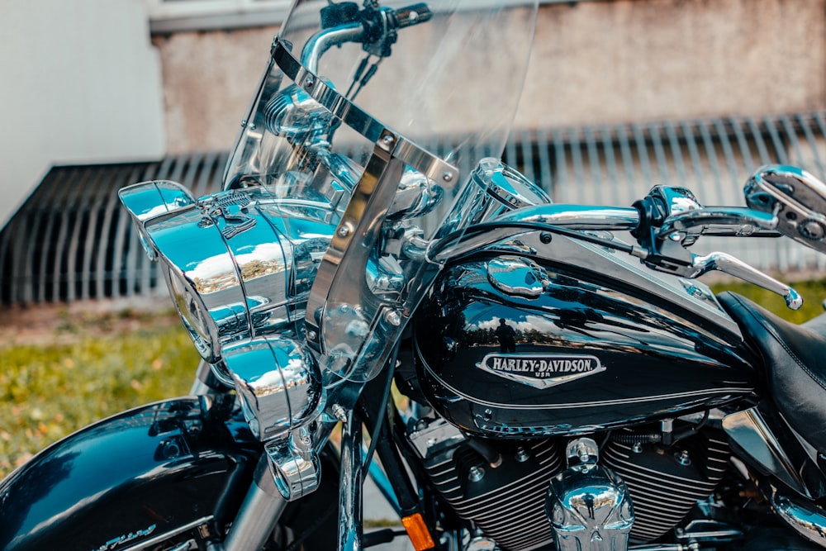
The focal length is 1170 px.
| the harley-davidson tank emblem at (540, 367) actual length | 0.20 m. |
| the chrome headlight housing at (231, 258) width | 0.26 m. |
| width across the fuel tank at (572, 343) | 0.30 m. |
